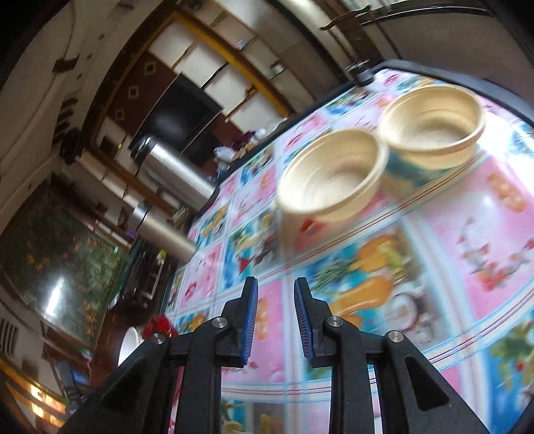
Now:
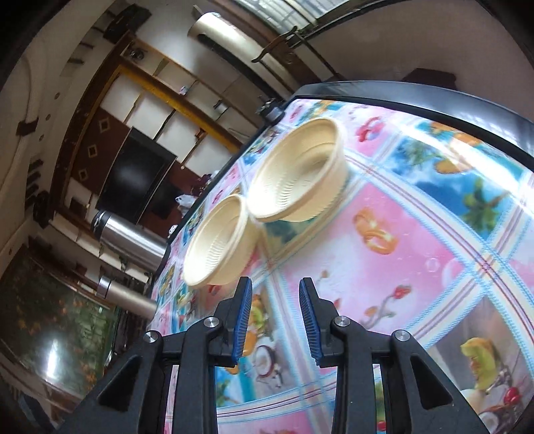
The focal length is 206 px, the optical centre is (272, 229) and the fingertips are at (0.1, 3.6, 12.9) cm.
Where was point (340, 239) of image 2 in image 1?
[478, 193]
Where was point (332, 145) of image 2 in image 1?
[455, 114]
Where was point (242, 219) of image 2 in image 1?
[383, 150]
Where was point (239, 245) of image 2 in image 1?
[381, 174]
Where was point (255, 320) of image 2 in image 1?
[389, 263]
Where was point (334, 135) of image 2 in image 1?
[463, 105]
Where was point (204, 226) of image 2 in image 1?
[304, 155]
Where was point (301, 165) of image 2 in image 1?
[421, 123]
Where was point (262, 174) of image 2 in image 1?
[389, 115]
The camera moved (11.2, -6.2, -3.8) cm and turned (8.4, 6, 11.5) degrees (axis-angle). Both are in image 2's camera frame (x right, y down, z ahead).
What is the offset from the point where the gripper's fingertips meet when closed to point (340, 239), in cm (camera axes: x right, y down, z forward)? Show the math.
In image 1: (478, 193)
Lens distortion: too large to triangulate
Estimated depth ≈ 17.8 cm
Right of the camera ≈ 6.1 cm
Down from the camera ≈ 0.9 cm
Offset = (right, down, depth) − fingertips = (6.1, 0.9, 17.8) − (0.1, 3.6, 12.9) = (6.0, -2.7, 4.9) cm
Would the fingertips close on that exact spot? no
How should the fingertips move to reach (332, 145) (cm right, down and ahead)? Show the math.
In image 1: (455, 114)
Lens distortion: too large to triangulate
Estimated depth ≈ 23.1 cm
Right of the camera ≈ 7.3 cm
Down from the camera ≈ -10.3 cm
Offset = (right, down, depth) − fingertips = (7.3, -10.3, 23.1) − (0.1, 3.6, 12.9) = (7.2, -13.9, 10.2) cm
Would the fingertips close on that exact spot? no
